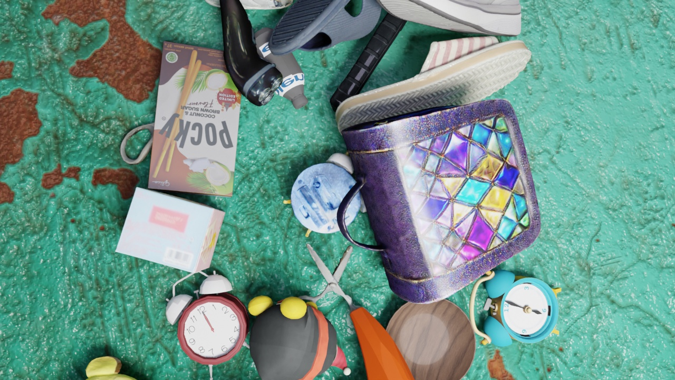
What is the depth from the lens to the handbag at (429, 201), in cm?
57.4
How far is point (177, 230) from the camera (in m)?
0.546
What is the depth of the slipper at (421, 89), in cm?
62.4
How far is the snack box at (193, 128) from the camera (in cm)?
62.2
